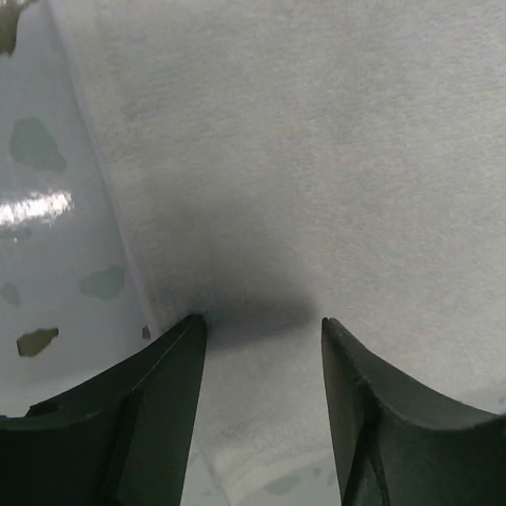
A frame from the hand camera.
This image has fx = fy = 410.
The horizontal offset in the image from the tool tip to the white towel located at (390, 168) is 0.05 m to the right.
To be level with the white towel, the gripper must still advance 0.04 m.
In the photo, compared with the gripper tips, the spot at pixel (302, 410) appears lower.
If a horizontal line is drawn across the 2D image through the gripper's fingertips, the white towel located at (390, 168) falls above it.
